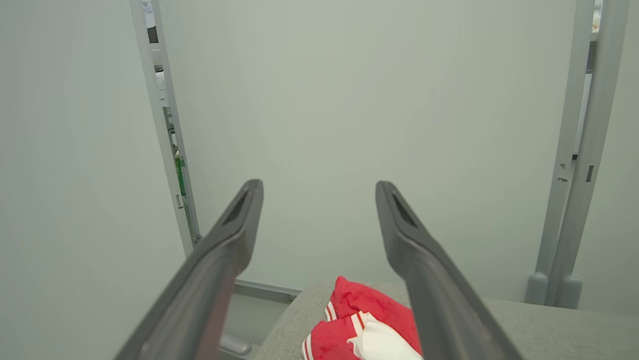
Query: How far off is the surface at (170,295) from whoever took this picture?
(A) 2.5 inches
(B) 1.3 inches
Result: (A) 2.5 inches
Query: Compare the surface at (138,255) with the surface at (322,259): which one is closer to the camera?
(A) the surface at (322,259)
(B) the surface at (138,255)
Result: (B) the surface at (138,255)
Query: Let me know the depth of the surface at (161,229).
(A) 14.7 inches
(B) 23.9 inches
(C) 63.7 inches
(D) 39.0 inches
Result: (B) 23.9 inches
